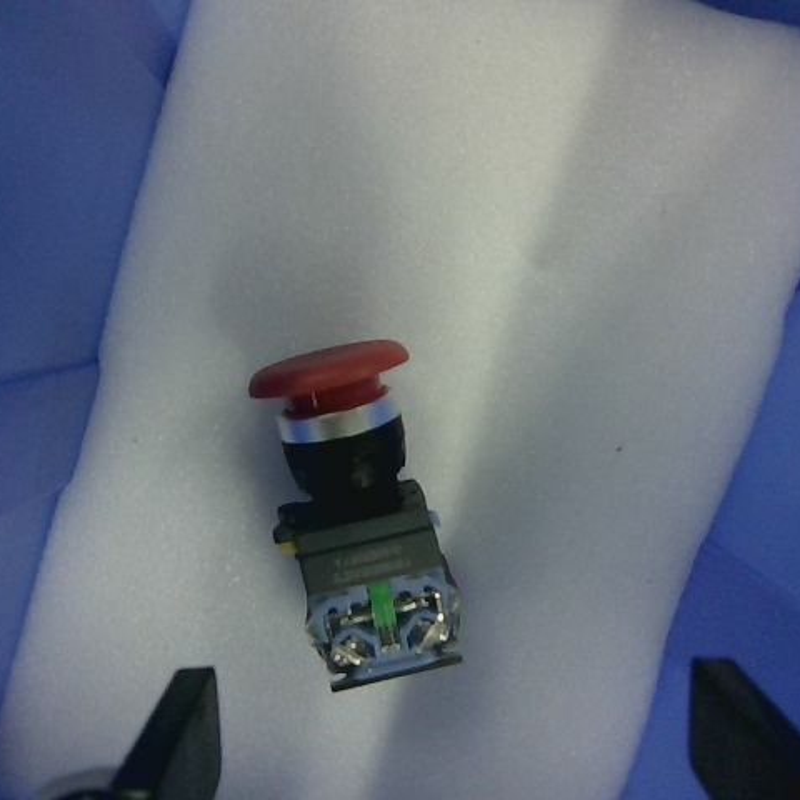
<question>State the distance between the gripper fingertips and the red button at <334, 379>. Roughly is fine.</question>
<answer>7 cm.</answer>
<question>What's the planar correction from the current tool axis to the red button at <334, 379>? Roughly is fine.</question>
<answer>Left: 2 cm / up: 6 cm.</answer>
